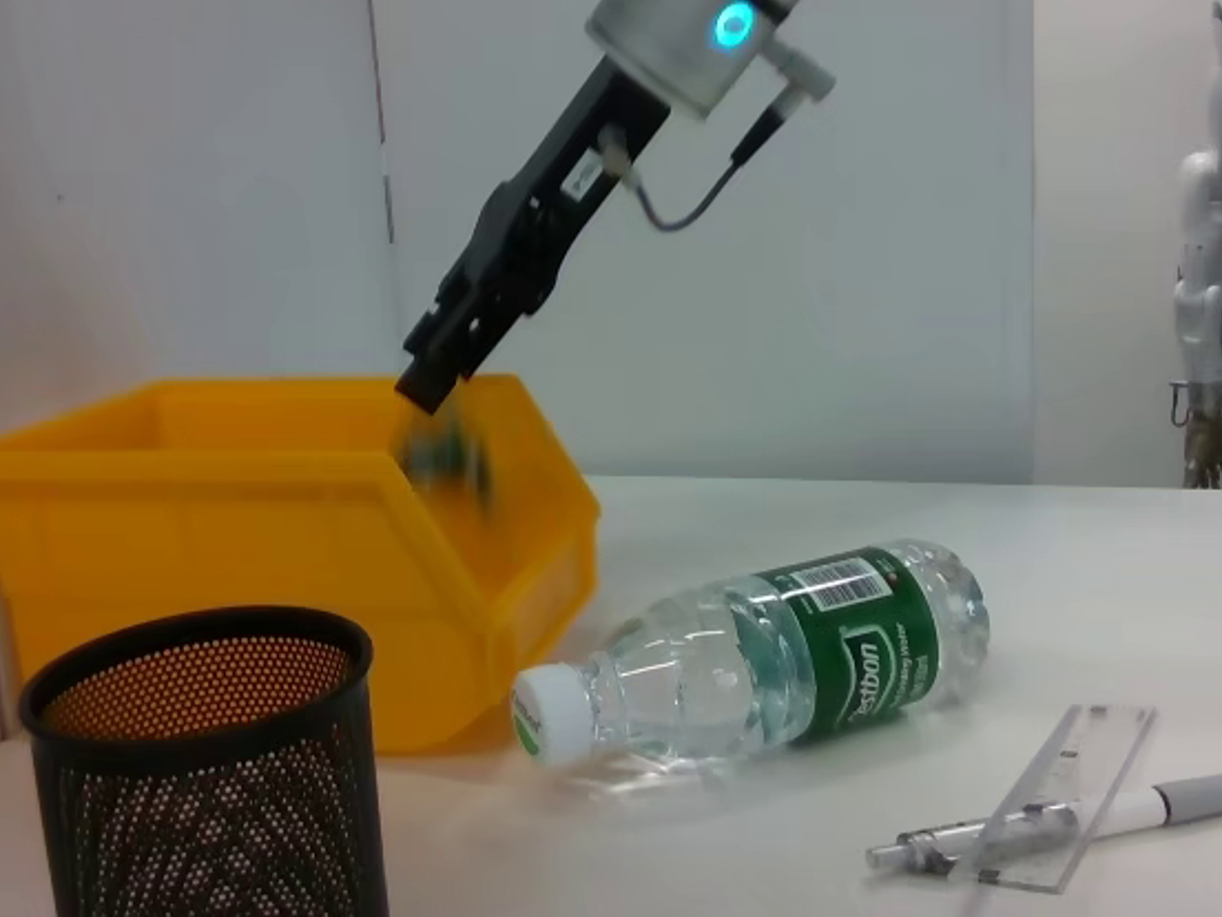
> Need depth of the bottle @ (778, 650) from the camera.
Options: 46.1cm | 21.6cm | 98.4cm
46.1cm
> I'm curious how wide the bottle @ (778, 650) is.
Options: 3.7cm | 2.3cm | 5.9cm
5.9cm
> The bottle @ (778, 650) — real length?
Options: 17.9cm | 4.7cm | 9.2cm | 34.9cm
17.9cm
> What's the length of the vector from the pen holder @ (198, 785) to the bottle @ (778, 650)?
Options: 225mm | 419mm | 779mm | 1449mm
225mm
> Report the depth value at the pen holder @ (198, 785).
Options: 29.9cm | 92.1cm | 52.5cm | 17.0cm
29.9cm
